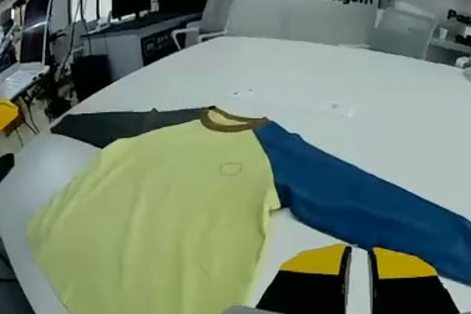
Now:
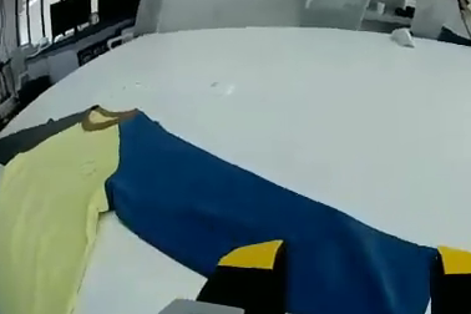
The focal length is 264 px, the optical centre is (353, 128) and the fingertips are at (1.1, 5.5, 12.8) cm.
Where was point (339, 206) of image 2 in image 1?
[460, 213]
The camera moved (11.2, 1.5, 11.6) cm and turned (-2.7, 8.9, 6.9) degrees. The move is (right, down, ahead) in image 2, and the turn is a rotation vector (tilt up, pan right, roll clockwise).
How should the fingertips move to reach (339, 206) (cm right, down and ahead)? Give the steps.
In image 1: (460, 213)
Lens distortion: too large to triangulate
Depth by eye: about 22.2 cm
Right of the camera: about -1.2 cm
Down from the camera: about 6.8 cm
From the fingertips = (right, down, depth) - fingertips = (-1.2, 6.8, 22.2) - (1.1, 5.5, 12.8) = (-2.3, 1.3, 9.4) cm
If I closed now, would that point be between the fingertips? no
